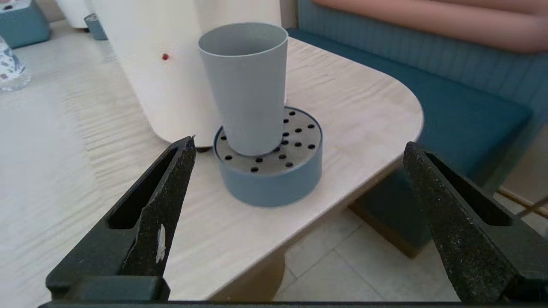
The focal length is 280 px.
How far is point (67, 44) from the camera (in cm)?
75.9
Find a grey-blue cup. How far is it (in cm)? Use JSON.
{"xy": [251, 94], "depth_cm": 23.7}
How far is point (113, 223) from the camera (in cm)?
8.3
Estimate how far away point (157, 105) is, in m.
0.332
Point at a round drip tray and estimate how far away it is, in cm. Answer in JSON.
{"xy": [274, 183], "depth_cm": 27.5}
